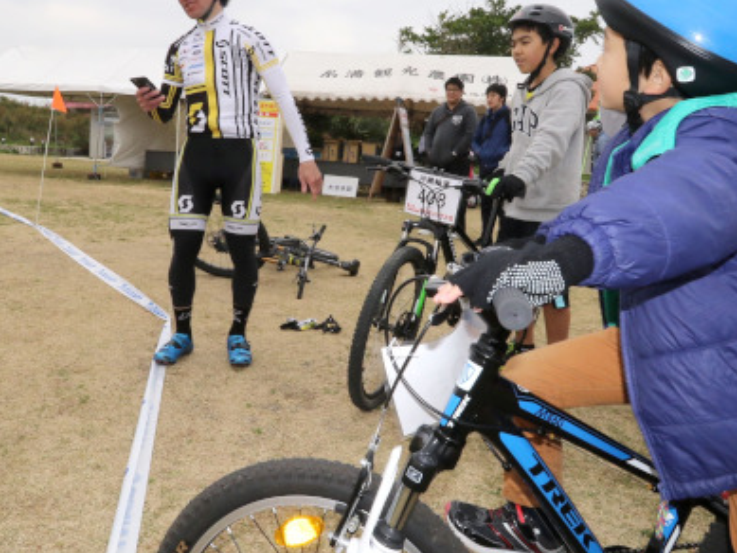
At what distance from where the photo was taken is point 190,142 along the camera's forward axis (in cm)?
414

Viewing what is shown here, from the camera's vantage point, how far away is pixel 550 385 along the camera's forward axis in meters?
1.98

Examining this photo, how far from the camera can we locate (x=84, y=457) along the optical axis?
9.91 feet

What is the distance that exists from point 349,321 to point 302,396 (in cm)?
190

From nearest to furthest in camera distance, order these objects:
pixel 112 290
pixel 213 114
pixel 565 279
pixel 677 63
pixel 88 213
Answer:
pixel 565 279
pixel 677 63
pixel 213 114
pixel 112 290
pixel 88 213

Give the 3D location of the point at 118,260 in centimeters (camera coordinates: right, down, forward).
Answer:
(-297, -19, 739)

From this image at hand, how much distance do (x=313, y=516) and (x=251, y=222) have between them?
114 inches

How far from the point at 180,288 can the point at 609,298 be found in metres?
2.69

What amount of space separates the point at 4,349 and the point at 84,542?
2.31m

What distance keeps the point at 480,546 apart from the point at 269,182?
14159mm

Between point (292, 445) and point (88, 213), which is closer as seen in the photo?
point (292, 445)

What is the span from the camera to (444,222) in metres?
3.90

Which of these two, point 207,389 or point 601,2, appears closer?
point 601,2

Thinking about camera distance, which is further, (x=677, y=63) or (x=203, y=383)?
(x=203, y=383)

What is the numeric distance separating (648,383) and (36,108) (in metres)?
50.0

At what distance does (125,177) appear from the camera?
68.5 ft

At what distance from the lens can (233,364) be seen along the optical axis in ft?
14.4

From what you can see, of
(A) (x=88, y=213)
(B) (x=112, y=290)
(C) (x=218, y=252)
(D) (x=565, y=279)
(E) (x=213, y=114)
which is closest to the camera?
(D) (x=565, y=279)

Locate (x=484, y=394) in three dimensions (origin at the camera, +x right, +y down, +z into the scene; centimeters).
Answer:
(27, 29, 167)

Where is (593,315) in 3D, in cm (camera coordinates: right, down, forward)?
(215, 37, 688)

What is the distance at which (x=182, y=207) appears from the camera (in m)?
4.15

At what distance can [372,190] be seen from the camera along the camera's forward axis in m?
18.0

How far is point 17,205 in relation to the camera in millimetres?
11204
